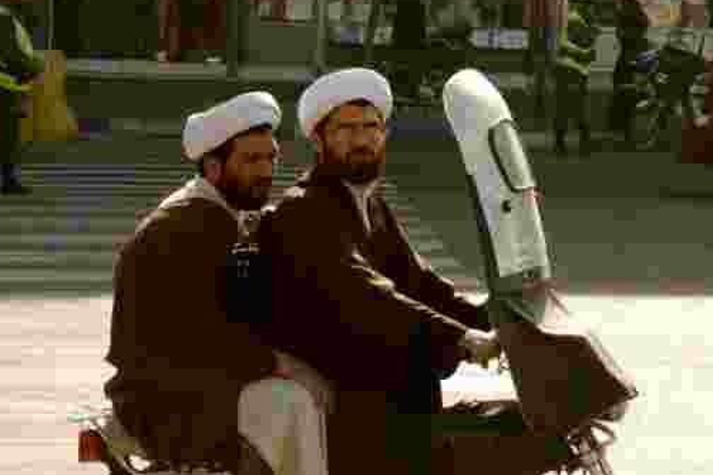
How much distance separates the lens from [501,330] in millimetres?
6924

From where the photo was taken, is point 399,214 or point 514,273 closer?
point 514,273

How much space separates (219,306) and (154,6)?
117ft

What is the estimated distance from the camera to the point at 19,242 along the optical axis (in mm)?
19590

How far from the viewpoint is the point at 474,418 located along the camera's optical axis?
710 centimetres

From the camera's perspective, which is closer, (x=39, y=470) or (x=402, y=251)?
(x=402, y=251)

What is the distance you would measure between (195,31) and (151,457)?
35.5 meters

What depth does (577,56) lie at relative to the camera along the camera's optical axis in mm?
30252

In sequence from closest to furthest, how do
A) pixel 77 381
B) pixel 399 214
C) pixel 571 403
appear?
pixel 571 403, pixel 77 381, pixel 399 214

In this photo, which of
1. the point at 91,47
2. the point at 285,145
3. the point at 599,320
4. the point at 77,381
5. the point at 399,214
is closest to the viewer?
the point at 77,381

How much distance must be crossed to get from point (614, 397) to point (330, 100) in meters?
1.03

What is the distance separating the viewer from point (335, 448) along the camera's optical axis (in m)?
6.93

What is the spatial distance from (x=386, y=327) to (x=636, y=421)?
17.5 ft

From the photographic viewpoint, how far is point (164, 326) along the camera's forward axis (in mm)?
7247

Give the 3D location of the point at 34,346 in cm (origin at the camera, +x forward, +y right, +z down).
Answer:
(1428, -164, 56)

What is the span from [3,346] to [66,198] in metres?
9.07

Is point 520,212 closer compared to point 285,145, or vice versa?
point 520,212

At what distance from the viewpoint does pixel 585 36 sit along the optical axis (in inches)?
1189

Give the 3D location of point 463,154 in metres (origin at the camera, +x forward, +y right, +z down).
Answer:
(7.00, 0.27, -0.21)

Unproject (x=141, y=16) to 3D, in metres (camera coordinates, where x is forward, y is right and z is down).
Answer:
(42.55, -3.26, -3.35)

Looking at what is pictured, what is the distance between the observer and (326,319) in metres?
6.95

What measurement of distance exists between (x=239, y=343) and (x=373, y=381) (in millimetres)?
385

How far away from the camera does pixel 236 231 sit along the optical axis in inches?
287
